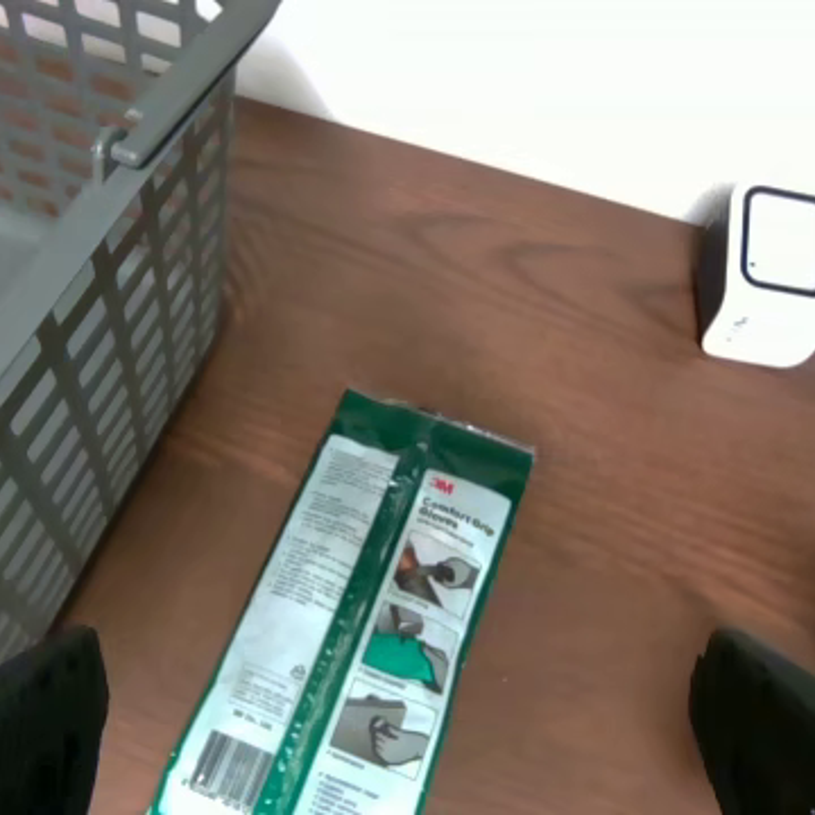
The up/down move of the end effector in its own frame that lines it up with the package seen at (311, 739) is 27 centimetres down.
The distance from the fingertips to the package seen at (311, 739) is 34 centimetres.
